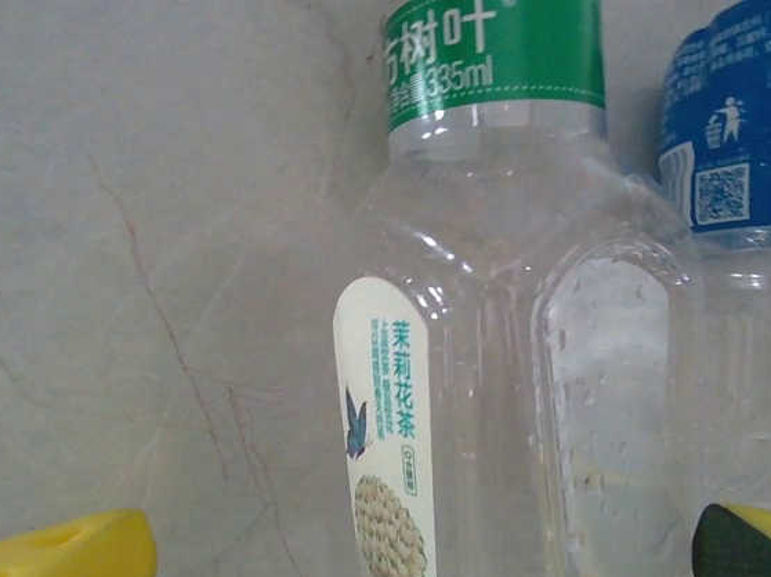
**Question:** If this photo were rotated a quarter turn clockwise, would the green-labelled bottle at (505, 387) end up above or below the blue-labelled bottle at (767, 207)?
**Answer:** above

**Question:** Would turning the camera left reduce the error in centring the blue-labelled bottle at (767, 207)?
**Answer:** no

